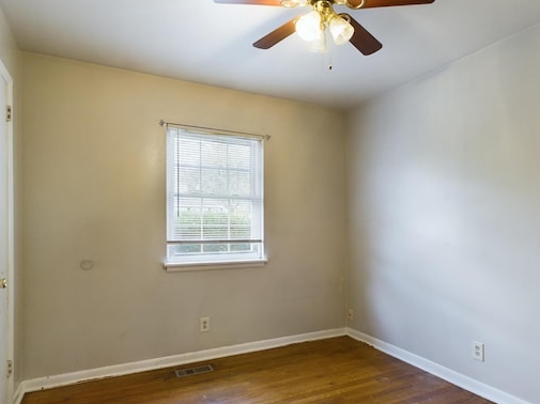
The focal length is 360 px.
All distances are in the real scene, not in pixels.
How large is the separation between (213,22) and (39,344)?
2637mm

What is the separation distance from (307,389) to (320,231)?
67.0 inches

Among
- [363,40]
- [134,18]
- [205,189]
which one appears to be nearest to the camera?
[363,40]

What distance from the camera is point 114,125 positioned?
3141 mm

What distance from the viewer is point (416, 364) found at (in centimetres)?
300

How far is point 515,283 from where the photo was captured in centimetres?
229

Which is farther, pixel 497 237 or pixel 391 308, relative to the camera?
pixel 391 308

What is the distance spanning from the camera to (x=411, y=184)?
3.19 meters

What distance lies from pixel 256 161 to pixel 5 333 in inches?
92.8

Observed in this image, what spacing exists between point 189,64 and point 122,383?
2.57m

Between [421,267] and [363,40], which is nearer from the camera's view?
[363,40]

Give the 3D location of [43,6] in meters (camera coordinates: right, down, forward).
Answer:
(-1.33, -1.15, 2.32)

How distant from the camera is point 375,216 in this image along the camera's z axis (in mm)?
3603

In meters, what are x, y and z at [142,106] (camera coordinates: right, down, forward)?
(-1.08, -0.81, 3.24)

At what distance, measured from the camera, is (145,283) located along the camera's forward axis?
316 cm

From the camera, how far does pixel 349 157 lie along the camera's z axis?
159 inches

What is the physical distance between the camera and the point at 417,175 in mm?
3118

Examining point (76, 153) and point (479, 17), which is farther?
point (76, 153)

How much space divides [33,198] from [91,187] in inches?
15.4

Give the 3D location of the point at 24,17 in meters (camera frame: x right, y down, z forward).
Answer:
(-1.52, -1.14, 2.44)

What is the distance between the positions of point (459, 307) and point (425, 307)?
13.5 inches

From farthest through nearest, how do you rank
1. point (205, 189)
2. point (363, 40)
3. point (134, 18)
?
point (205, 189), point (134, 18), point (363, 40)

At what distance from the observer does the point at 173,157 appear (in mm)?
3334
